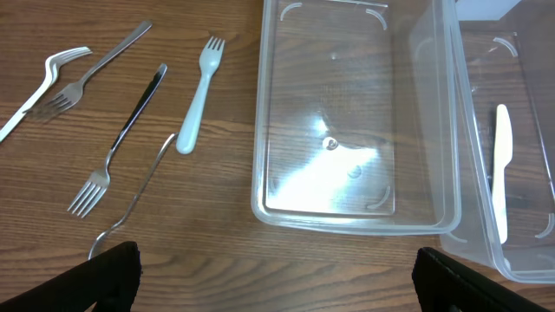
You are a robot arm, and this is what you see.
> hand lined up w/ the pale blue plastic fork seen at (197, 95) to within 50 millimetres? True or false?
false
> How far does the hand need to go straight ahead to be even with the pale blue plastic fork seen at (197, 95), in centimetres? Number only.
27.7
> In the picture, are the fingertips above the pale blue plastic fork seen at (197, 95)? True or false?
false
